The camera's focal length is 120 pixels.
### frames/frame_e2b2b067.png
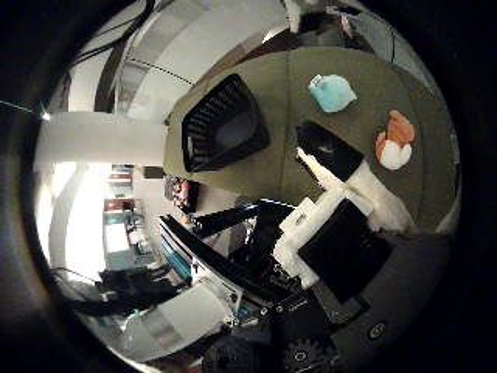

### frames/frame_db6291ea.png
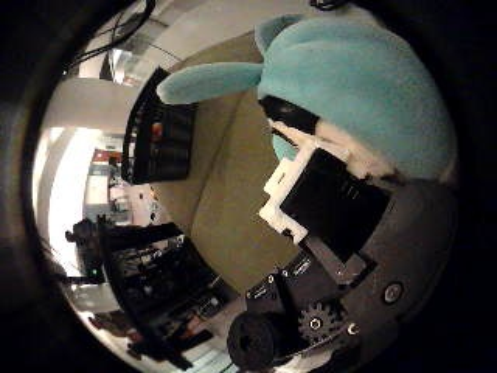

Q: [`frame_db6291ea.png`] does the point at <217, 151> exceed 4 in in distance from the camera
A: Yes
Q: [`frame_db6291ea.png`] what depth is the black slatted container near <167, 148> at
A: Approx. 8.5 in
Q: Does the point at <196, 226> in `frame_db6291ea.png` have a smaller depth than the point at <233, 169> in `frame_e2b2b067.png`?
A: Yes
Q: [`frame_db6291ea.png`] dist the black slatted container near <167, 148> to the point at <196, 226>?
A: Approx. 8.2 in
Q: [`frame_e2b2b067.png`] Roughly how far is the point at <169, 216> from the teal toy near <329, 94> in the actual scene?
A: Approx. 24.9 in
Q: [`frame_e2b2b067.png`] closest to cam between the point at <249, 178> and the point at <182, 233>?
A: The point at <182, 233>
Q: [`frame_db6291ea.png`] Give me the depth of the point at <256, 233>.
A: Approx. 7.9 in
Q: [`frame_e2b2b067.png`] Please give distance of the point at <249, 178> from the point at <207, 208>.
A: Approx. 41.7 in
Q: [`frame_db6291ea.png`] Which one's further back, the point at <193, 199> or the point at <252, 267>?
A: The point at <193, 199>
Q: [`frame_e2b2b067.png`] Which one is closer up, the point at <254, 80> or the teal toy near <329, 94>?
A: The teal toy near <329, 94>
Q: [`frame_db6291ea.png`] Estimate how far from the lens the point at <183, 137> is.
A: Approx. 10.0 in
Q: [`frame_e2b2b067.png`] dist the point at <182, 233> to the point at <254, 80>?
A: Approx. 27.6 in
